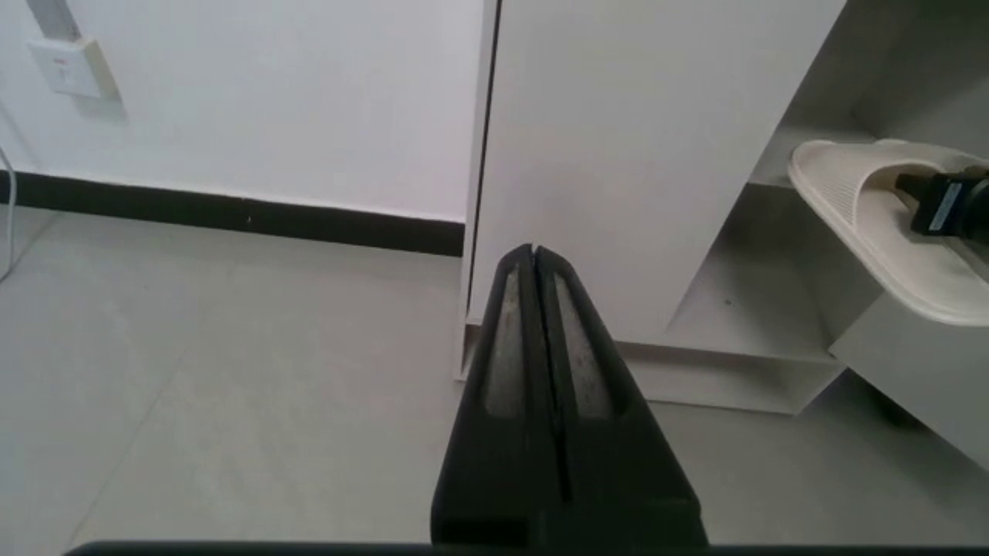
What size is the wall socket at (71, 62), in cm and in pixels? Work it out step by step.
Physical span ≈ 5.9 cm
Opposite edges: (71, 42), (71, 93)
Span in pixels = 93 − 42 = 51 px
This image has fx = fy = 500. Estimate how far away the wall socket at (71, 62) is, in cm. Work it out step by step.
Distance from the camera = focal length × physical span ÷ span in pixels = 500 × 5.9 ÷ 51 = 57.8 cm
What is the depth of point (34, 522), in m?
0.476
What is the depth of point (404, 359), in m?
0.621
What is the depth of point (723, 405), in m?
0.640
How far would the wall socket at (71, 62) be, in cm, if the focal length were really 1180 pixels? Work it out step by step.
Distance from the camera = focal length × physical span ÷ span in pixels = 1180 × 5.9 ÷ 51 = 136.5 cm
